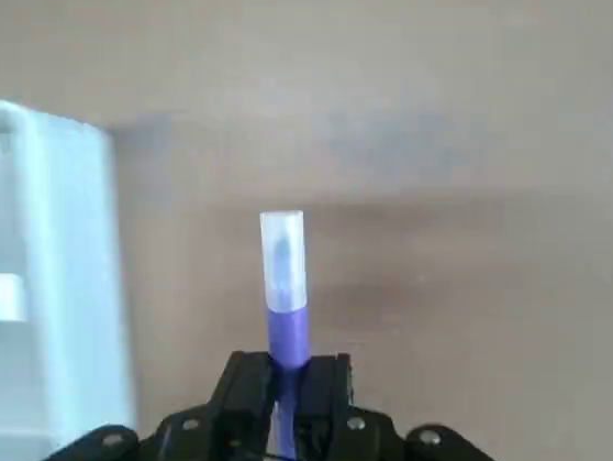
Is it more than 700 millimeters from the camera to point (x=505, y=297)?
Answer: nope
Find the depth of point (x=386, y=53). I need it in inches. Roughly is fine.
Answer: Looks like 13 inches.
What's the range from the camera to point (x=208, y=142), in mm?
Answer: Estimated at 354 millimeters.
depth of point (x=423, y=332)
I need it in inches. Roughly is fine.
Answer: 14 inches, roughly.
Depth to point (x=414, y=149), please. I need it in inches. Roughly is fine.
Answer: I'd say 13 inches.
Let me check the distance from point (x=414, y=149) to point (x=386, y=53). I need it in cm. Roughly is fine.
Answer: It comes to 8 centimeters.
